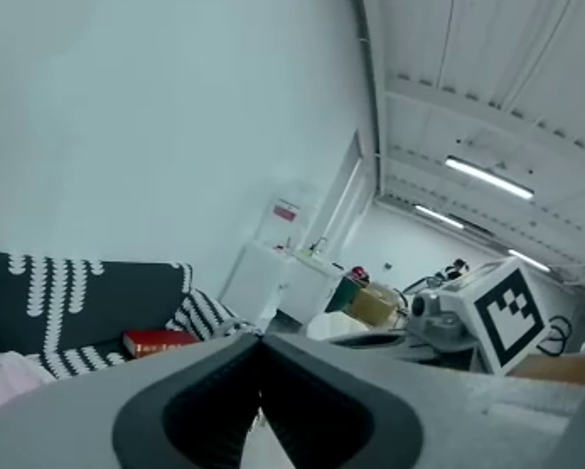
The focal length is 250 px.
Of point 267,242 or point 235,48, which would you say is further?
point 267,242

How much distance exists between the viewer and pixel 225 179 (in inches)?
47.70

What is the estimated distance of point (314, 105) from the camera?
172.2 cm

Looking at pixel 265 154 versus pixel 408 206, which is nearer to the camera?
pixel 265 154

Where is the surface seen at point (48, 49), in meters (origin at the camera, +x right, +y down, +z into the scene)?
(-0.583, -0.443, 0.351)

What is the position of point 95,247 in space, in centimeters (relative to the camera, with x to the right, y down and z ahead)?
(-67.1, 5.6, 72.1)

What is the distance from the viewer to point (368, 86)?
2.704m

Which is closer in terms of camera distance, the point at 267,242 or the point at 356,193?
the point at 267,242

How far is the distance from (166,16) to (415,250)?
6561 millimetres

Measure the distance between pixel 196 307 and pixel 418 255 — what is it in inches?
238.57

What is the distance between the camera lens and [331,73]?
175.4cm

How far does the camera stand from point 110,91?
55.3cm

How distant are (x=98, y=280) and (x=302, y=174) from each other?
1647mm

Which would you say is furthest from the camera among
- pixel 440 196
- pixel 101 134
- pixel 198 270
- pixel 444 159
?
pixel 440 196

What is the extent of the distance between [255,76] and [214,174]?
51.7cm

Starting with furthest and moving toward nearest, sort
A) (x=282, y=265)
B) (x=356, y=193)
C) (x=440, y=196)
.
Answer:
(x=440, y=196)
(x=356, y=193)
(x=282, y=265)

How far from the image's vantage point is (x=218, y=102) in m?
0.947

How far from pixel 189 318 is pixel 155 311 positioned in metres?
0.176

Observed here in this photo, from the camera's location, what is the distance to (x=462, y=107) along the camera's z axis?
7.535 feet

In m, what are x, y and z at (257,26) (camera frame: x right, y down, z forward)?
(-0.136, -0.934, 0.920)

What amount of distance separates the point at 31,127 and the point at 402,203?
6.555 metres

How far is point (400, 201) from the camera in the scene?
6.056m

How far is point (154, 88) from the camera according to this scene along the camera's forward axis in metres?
0.672
